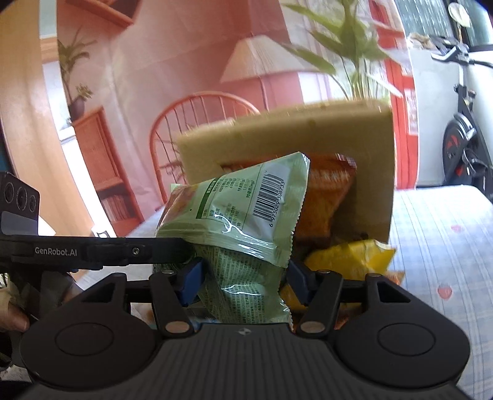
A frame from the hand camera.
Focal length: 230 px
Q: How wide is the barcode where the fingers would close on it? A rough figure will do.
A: 13 millimeters.
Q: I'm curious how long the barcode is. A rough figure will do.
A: 29 millimeters.
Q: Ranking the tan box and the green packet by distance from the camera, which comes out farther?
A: The tan box.
